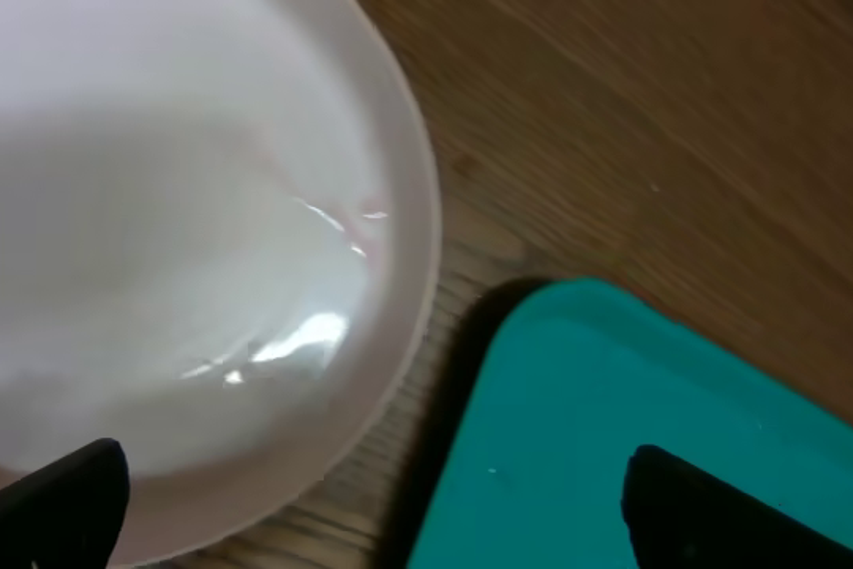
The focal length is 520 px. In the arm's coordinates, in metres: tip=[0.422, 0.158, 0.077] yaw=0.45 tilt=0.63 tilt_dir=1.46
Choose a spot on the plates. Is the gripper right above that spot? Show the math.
Plates: at (106, 206)
Going straight down, the gripper lands at: (285, 402)
Offset right in the image ~ -0.056 m
Offset up in the image ~ 0.063 m
Image right, in the arm's axes = (cos(yaw), sin(yaw)) = (cos(0.45), sin(0.45)) = (0.900, 0.435)
Image up, in the arm's axes = (-sin(yaw), cos(yaw)) = (-0.435, 0.900)
Move = offset right * image right + offset up * image up = -0.056 * (0.900, 0.435) + 0.063 * (-0.435, 0.900) = (-0.078, 0.032) m
Goal = tip + move = (0.422, 0.158) + (-0.078, 0.032) = (0.344, 0.190) m
Distance to move = sqrt((-0.078)**2 + 0.032**2) = 0.084 m
Lined up (within 0.02 m)? 0.084 >= 0.02, so no
